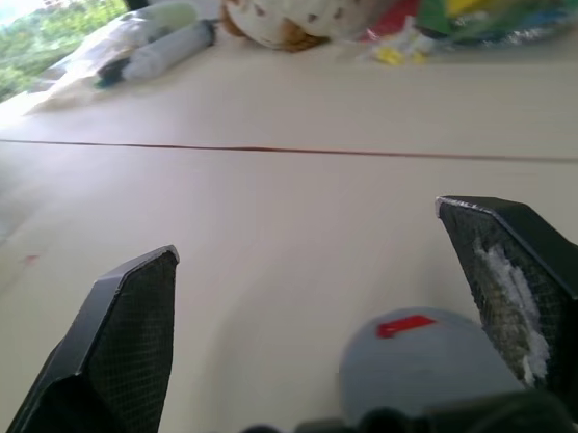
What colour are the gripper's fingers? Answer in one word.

Black

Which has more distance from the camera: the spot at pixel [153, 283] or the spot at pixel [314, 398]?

spot at pixel [314, 398]

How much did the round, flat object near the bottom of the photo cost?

Can't tell from the photo.

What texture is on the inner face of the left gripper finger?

A fine grid texture.

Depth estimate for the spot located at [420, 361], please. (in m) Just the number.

0.103

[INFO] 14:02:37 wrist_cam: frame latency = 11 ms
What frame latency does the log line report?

The log line reports a frame latency of 11 ms.

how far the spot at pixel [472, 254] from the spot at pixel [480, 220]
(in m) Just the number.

0.009

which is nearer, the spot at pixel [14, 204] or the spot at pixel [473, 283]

spot at pixel [473, 283]

